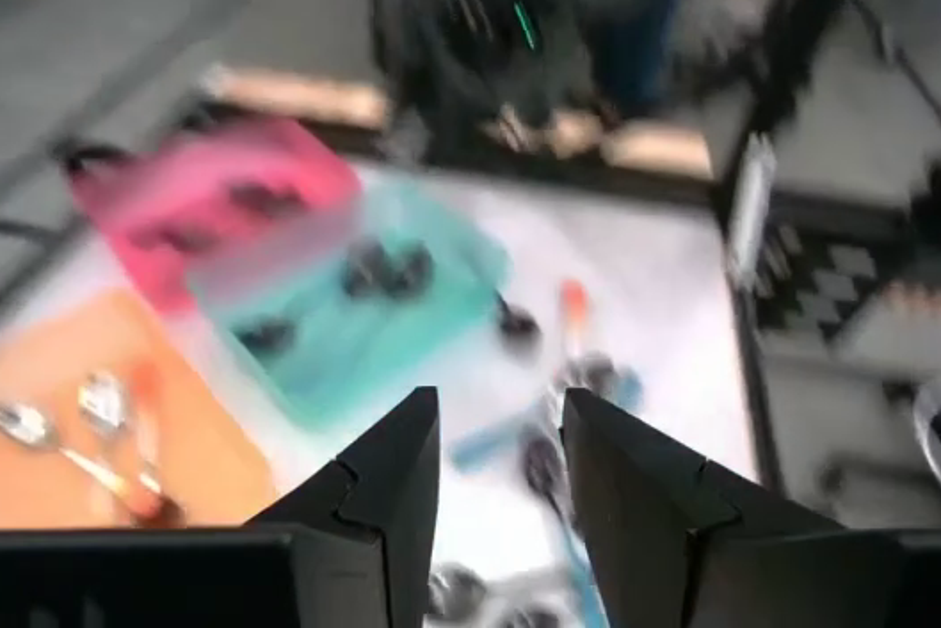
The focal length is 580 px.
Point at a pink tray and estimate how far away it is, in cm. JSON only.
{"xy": [184, 201], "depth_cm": 67.7}
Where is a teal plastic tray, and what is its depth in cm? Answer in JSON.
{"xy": [365, 340], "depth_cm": 55.4}
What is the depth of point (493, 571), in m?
0.41
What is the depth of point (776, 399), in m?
0.53
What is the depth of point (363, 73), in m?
2.63
